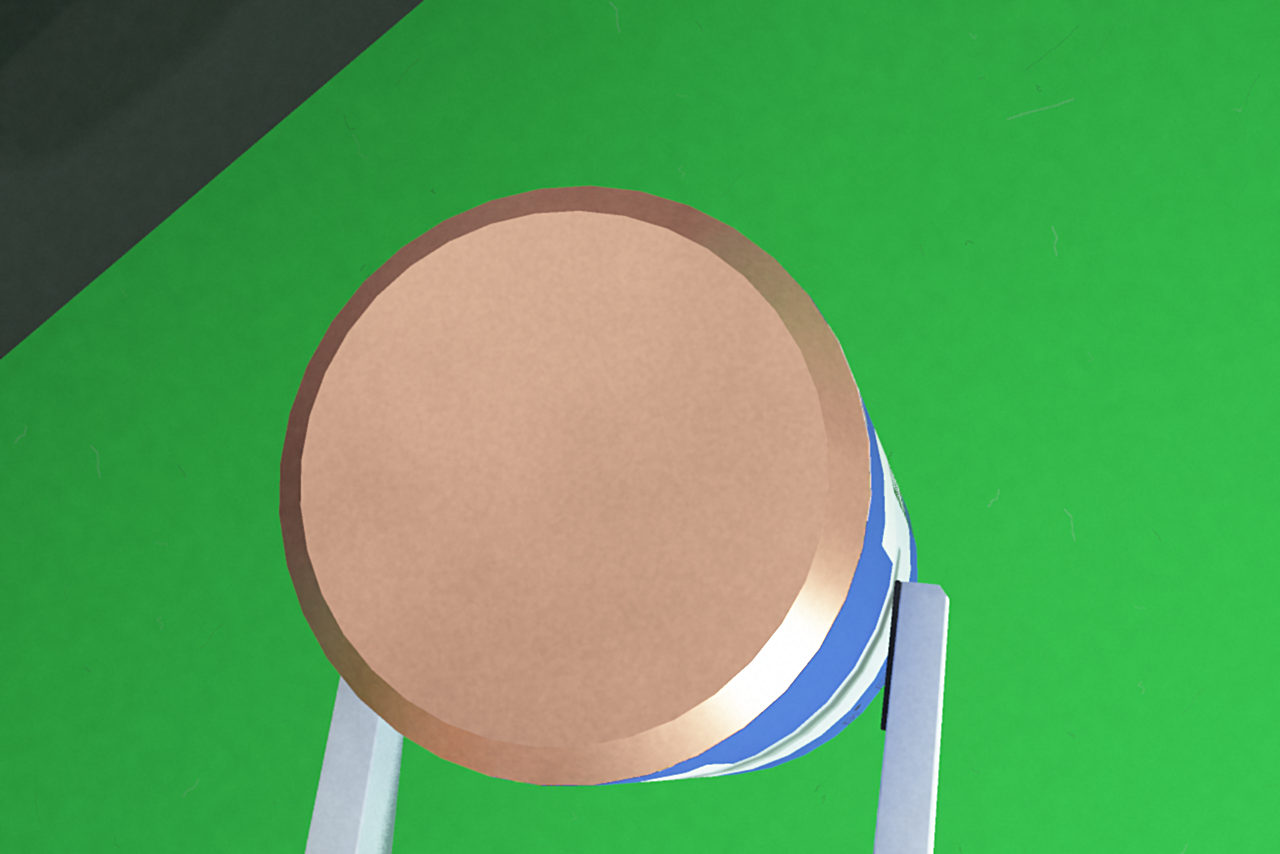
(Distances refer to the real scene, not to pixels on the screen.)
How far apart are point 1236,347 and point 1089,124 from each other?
69 millimetres

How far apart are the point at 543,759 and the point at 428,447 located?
0.036 metres

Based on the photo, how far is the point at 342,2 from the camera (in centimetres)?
47.2

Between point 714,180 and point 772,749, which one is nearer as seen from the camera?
point 772,749

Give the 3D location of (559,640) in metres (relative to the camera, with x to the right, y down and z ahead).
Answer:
(-0.008, 0.023, 0.206)

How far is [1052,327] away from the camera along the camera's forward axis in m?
0.507

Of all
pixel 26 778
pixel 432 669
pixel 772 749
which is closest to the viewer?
pixel 432 669

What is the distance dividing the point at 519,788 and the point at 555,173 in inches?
6.26

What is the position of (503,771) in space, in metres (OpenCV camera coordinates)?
(-0.015, 0.037, 0.208)

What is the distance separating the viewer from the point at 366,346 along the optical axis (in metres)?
0.215

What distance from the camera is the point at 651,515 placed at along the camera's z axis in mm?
206

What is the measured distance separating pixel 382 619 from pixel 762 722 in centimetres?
4.3

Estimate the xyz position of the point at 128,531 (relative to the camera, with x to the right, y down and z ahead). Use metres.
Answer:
(-0.131, 0.027, 0.501)

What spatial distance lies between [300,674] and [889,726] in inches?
10.77

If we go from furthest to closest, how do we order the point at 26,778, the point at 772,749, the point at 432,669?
the point at 26,778 → the point at 772,749 → the point at 432,669

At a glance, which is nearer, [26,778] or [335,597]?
[335,597]

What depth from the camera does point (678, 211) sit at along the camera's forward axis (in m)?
0.214

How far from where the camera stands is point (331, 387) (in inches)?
8.47

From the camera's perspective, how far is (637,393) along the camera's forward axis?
209 millimetres

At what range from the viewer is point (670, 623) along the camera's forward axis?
0.670 ft

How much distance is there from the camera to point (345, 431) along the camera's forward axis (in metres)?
0.214

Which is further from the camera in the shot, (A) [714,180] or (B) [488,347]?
(A) [714,180]

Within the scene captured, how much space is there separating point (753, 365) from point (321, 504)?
0.050 meters
